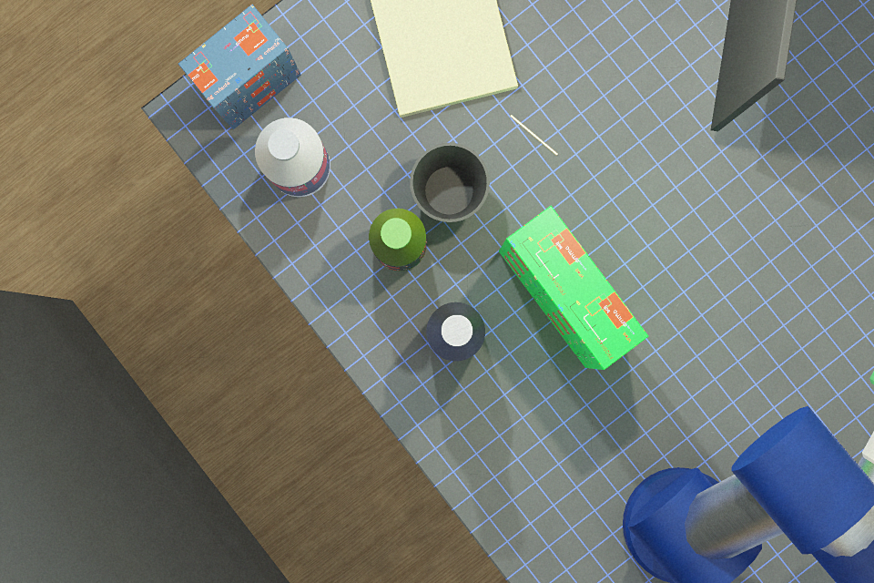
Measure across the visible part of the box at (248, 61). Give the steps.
Actual span ≈ 9.6 cm
Endpoints: (204, 97), (279, 37)
Apparent span = √((279 − 204)² + (97 − 37)²) = 96 px
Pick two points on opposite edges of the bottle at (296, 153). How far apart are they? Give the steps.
Actual span ≈ 6.6 cm
Endpoints: (270, 180), (316, 134)
Apparent span = √((316 − 270)² + (180 − 134)²) = 65 px
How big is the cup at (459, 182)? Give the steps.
Actual span ≈ 8.3 cm
Endpoints: (410, 182), (489, 182)
Apparent span = 489 − 410 = 79 px
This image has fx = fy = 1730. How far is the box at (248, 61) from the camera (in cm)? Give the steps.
Depth = focal length × actual span ÷ apparent span = 1730 × 9.6 ÷ 96 = 173.0 cm
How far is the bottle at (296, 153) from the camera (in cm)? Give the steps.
Depth = focal length × actual span ÷ apparent span = 1730 × 6.6 ÷ 65 = 175.7 cm
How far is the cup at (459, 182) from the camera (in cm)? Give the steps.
Depth = focal length × actual span ÷ apparent span = 1730 × 8.3 ÷ 79 = 181.8 cm
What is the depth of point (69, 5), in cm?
278.1
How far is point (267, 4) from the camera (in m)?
2.781
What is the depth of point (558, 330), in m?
1.878
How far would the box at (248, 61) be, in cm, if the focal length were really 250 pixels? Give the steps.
Depth = focal length × actual span ÷ apparent span = 250 × 9.6 ÷ 96 = 25.0 cm
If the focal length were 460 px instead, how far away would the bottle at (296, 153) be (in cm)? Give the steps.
Depth = focal length × actual span ÷ apparent span = 460 × 6.6 ÷ 65 = 46.7 cm
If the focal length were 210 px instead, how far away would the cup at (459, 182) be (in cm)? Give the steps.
Depth = focal length × actual span ÷ apparent span = 210 × 8.3 ÷ 79 = 22.1 cm
